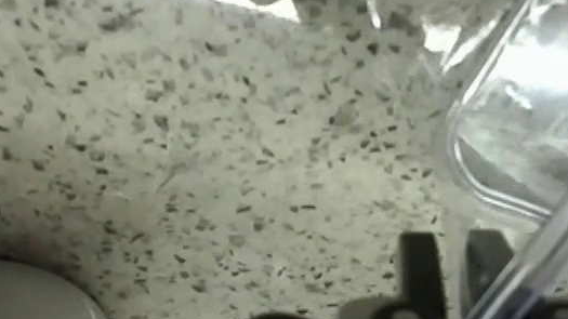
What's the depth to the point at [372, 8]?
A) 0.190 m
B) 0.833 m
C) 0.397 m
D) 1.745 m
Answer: A
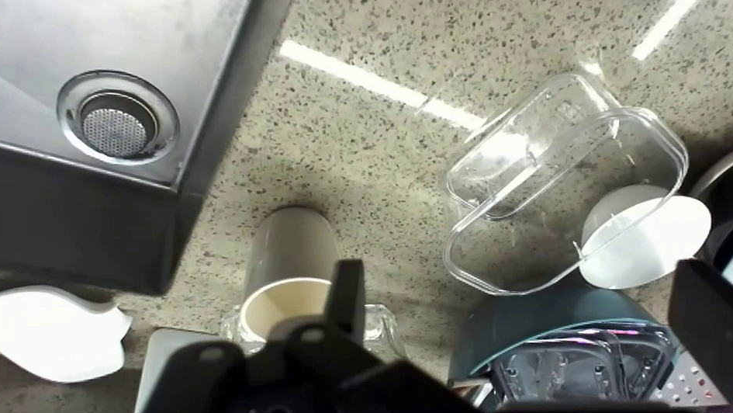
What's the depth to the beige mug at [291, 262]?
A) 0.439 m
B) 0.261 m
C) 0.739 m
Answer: A
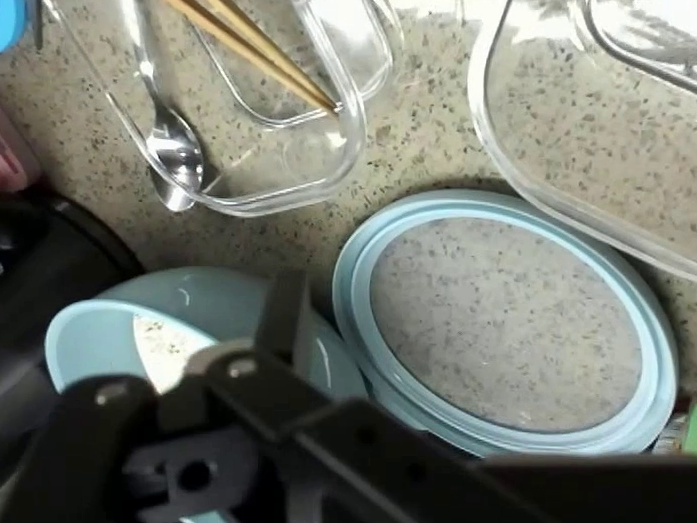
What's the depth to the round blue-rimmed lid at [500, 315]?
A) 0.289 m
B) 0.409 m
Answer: B
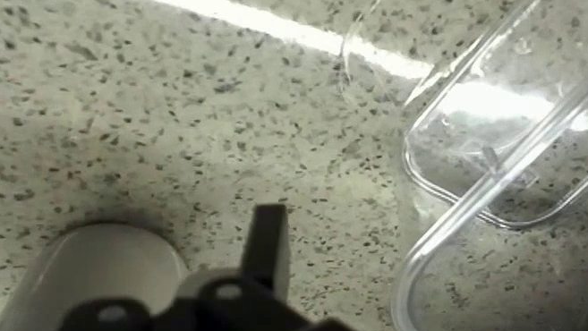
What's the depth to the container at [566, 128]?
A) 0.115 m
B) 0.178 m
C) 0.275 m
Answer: C
